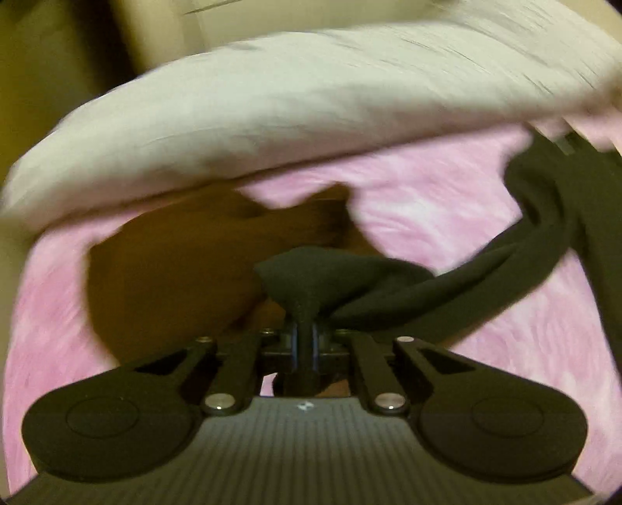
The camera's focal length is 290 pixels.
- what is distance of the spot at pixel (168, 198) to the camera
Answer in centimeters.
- 34.3 cm.
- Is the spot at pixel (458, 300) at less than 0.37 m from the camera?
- Yep.
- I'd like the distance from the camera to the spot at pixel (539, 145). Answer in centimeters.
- 34.5 cm.
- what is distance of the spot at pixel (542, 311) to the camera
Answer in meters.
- 0.217 m.
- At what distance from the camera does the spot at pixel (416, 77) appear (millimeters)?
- 335 mm.
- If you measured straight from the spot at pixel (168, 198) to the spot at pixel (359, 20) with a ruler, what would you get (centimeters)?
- 142.5 cm.
